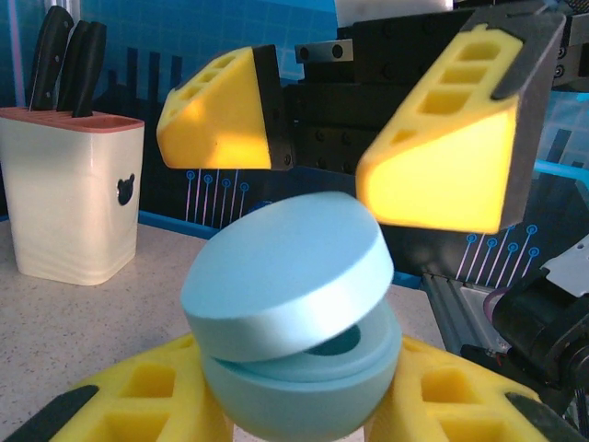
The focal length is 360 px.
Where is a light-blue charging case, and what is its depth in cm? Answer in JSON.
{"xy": [282, 289], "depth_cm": 5.3}
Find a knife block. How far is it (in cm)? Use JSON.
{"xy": [70, 169], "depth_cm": 39.7}
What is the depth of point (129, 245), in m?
0.52
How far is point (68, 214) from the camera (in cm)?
41.7
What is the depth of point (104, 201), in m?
0.43
